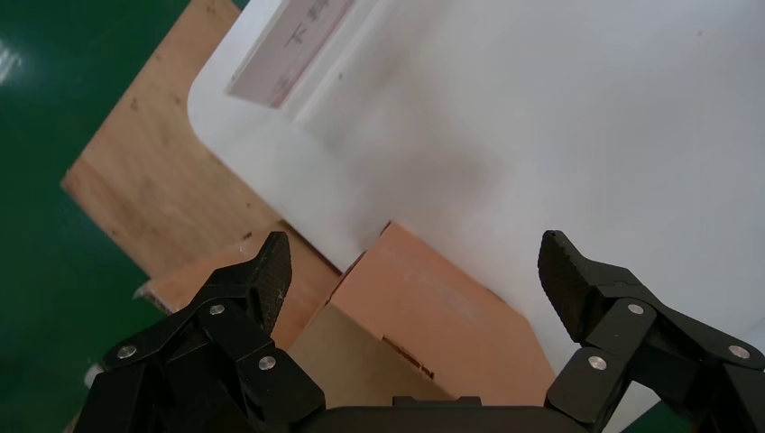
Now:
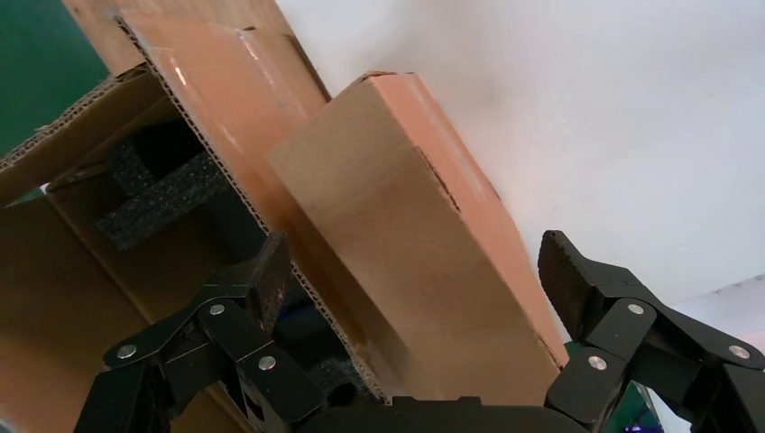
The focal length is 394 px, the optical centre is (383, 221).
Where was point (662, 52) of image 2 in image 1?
[581, 136]
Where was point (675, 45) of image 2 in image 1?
[588, 127]
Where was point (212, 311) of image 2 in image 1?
on the gripper
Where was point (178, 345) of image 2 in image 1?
on the gripper
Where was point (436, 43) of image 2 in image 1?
[392, 189]
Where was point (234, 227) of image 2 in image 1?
hidden
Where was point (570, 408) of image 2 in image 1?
on the gripper
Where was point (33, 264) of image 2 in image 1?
out of view
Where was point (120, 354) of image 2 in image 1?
on the gripper
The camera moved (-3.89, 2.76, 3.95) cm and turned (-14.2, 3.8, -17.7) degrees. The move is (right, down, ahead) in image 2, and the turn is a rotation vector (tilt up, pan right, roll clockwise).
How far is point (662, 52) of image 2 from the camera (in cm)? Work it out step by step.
In image 1: (581, 136)
Lens distortion: small
With the camera's turn undone = (581, 136) rotated by (14.2, -3.8, 17.7) degrees = (593, 98)
Parallax in x = 593 - 662 = -69 px
Pixels from centre = 593 - 383 = 210 px
Depth = (focal length * move right - pixels from centre * move ahead) / parallax = (394 * (-3.89) - 210 * 3.95) / (-69) = (-1532.66 - 829.5) / (-69) = -2362.16 / (-69) = 34.2 cm
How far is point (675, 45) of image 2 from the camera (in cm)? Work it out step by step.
In image 1: (588, 127)
Lens distortion: small
With the camera's turn undone = (588, 127) rotated by (14.2, -3.8, 17.7) degrees = (604, 91)
Parallax in x = 604 - 675 = -71 px
Pixels from centre = 604 - 383 = 221 px
Depth = (focal length * move right - pixels from centre * move ahead) / parallax = (394 * (-3.89) - 221 * 3.95) / (-71) = (-1532.66 - 872.95) / (-71) = -2405.61 / (-71) = 33.9 cm
